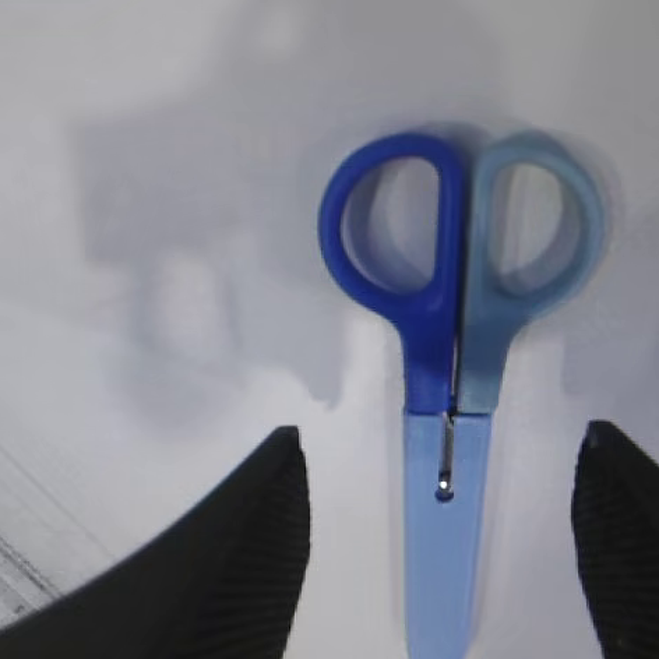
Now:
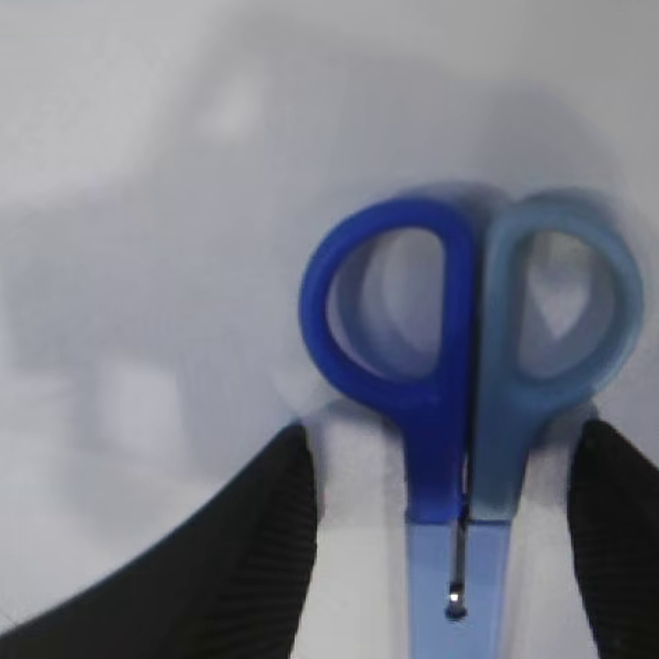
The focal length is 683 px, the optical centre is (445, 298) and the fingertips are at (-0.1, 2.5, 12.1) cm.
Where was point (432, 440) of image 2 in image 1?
[427, 342]
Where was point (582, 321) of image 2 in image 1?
[554, 245]
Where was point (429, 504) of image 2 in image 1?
[423, 398]
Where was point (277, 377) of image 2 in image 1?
[298, 289]
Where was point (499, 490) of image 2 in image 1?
[482, 387]
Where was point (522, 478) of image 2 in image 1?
[502, 378]
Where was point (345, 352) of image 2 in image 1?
[357, 268]
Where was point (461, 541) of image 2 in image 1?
[449, 433]
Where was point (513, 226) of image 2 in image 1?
[497, 161]
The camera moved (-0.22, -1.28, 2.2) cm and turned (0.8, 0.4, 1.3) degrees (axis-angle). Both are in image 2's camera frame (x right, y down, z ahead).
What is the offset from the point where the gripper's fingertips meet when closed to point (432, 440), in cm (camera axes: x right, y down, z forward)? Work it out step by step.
Same point in image 1: (427, 342)
Lens distortion: small
Corrected for the turn = (427, 342) rotated by (-0.8, -0.4, -1.3) degrees = (423, 352)
Disparity in y = 352 - 440 = -88 px
Pixels from centre = 352 - 298 = 54 px
Depth = (focal length · move down - pixels from centre · move ahead) / disparity = (683 · (-1.28) - 54 · 2.2) / (-88) = (-874.24 - 118.8) / (-88) = -993.04 / (-88) = 11.3 cm
Right of the camera = (x - centre x) · depth / focal length = (432 - 445) · 11.3 / 683 = -0.2 cm
Down from the camera = (y - centre y) · depth / focal length = (440 - 298) · 11.3 / 683 = 2.3 cm
From the fingertips = (right, down, depth) - fingertips = (-0.2, 2.3, 11.3) - (-0.1, 2.5, 12.1) = (-0.1, -0.2, -0.8) cm
If I closed now, would that point be between the fingertips? yes
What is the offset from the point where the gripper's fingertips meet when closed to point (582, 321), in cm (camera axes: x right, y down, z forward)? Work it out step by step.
Same point in image 1: (554, 245)
Lens distortion: small
Corrected for the turn = (554, 245) rotated by (-0.8, -0.4, -1.3) degrees = (548, 252)
Disparity in y = 252 - 321 = -69 px
Pixels from centre = 252 - 298 = -46 px
Depth = (focal length · move down - pixels from centre · move ahead) / disparity = (683 · (-1.28) - (-46) · 2.2) / (-69) = (-874.24 - (-101.2)) / (-69) = -773.04 / (-69) = 11.2 cm
Right of the camera = (x - centre x) · depth / focal length = (582 - 445) · 11.2 / 683 = 2.2 cm
Down from the camera = (y - centre y) · depth / focal length = (321 - 298) · 11.2 / 683 = 0.4 cm
From the fingertips = (right, down, depth) - fingertips = (2.2, 0.4, 11.2) - (-0.1, 2.5, 12.1) = (2.3, -2.1, -0.9) cm
If I closed now, would that point be between the fingertips? no
